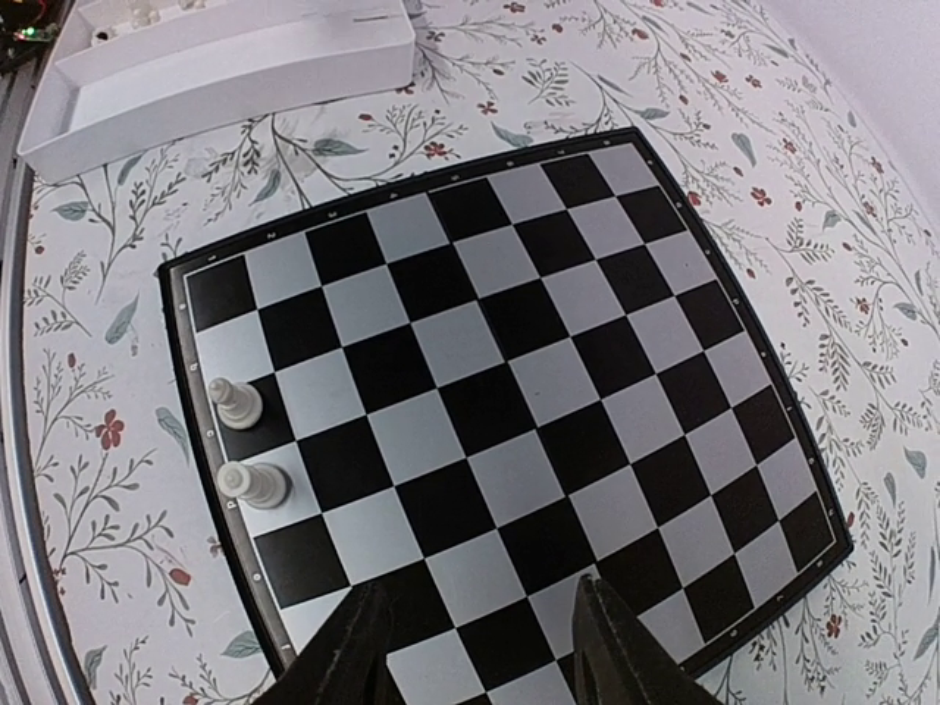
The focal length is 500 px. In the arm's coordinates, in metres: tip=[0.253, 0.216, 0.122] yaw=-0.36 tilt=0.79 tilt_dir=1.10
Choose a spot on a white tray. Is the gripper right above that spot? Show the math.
White tray: pixel (229, 62)
Spot straight below the gripper: (449, 565)
Offset right in the image ≈ -0.155 m
Offset up in the image ≈ 0.303 m
Image right, in the arm's axes = (cos(yaw), sin(yaw)) = (cos(-0.36), sin(-0.36)) = (0.936, -0.352)
Image up, in the arm's axes = (-sin(yaw), cos(yaw)) = (0.352, 0.936)
Move = offset right × image right + offset up × image up = -0.155 × (0.936, -0.352) + 0.303 × (0.352, 0.936) = (-0.038, 0.338) m
Target = tip + move = (0.253, 0.216) + (-0.038, 0.338) = (0.215, 0.554) m
Length of the move = √((-0.038)² + 0.338²) = 0.340 m
Lined up (within 0.02 m)? 0.340 ≥ 0.02, so no
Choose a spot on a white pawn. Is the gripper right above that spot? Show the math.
White pawn: pixel (240, 404)
Spot straight below the gripper: (449, 565)
Offset right in the image ≈ -0.084 m
Offset up in the image ≈ 0.060 m
Image right, in the arm's axes = (cos(yaw), sin(yaw)) = (cos(-0.36), sin(-0.36)) = (0.936, -0.352)
Image up, in the arm's axes = (-sin(yaw), cos(yaw)) = (0.352, 0.936)
Move = offset right × image right + offset up × image up = -0.084 × (0.936, -0.352) + 0.060 × (0.352, 0.936) = (-0.058, 0.086) m
Target = tip + move = (0.253, 0.216) + (-0.058, 0.086) = (0.195, 0.302) m
Length of the move = √((-0.058)² + 0.086²) = 0.104 m
Lined up (within 0.02 m)? 0.104 ≥ 0.02, so no
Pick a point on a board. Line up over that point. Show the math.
Board: pixel (507, 356)
Spot straight below the gripper: (449, 565)
Offset right in the image ≈ 0.026 m
Offset up in the image ≈ 0.088 m
Image right, in the arm's axes = (cos(yaw), sin(yaw)) = (cos(-0.36), sin(-0.36)) = (0.936, -0.352)
Image up, in the arm's axes = (-sin(yaw), cos(yaw)) = (0.352, 0.936)
Move = offset right × image right + offset up × image up = 0.026 × (0.936, -0.352) + 0.088 × (0.352, 0.936) = (0.055, 0.073) m
Target = tip + move = (0.253, 0.216) + (0.055, 0.073) = (0.308, 0.289) m
Length of the move = √(0.055² + 0.073²) = 0.091 m
Already lined up (within 0.02 m)? 0.091 ≥ 0.02, so no
